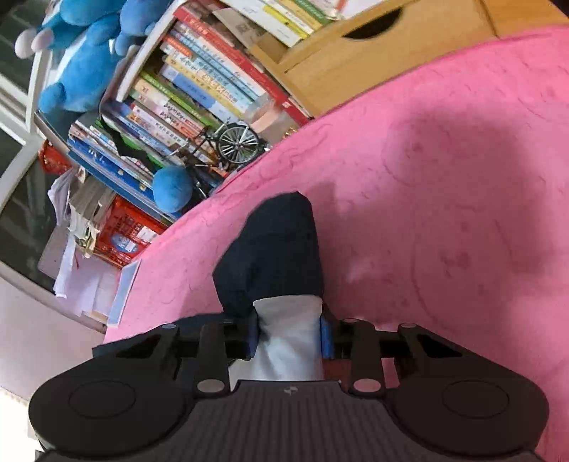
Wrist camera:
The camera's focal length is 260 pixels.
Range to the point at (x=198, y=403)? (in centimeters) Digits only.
4.7

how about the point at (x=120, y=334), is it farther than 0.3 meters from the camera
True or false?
True

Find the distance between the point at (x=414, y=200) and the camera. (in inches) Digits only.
6.0

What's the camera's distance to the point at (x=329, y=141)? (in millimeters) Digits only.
245

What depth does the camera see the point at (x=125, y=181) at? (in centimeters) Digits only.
39.6

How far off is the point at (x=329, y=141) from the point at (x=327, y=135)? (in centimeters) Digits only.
1.0

